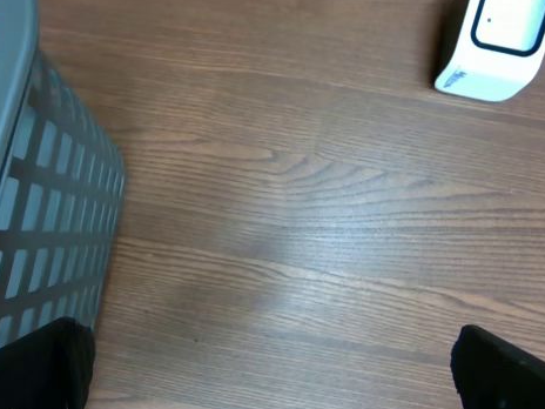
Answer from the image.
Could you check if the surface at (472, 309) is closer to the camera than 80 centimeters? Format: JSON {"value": true}
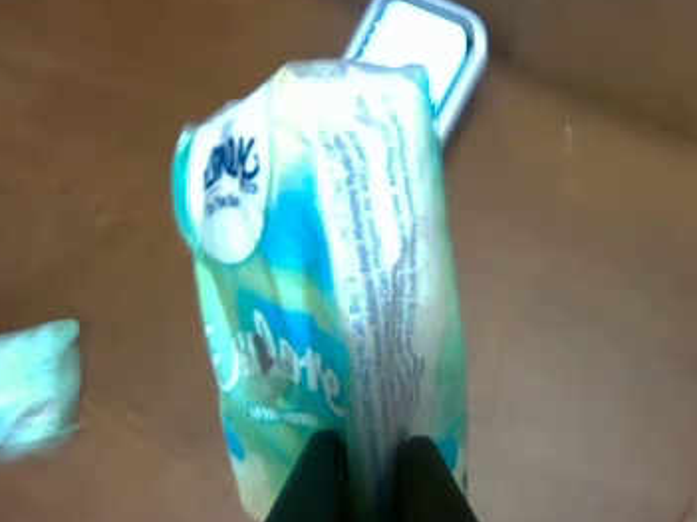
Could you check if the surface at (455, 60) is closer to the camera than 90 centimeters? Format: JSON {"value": true}
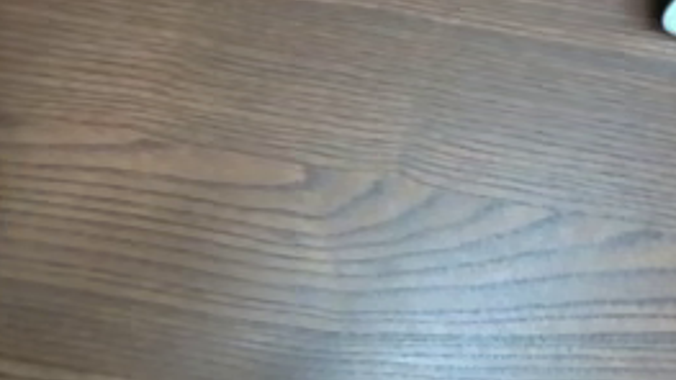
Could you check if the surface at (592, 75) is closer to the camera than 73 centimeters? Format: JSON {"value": true}
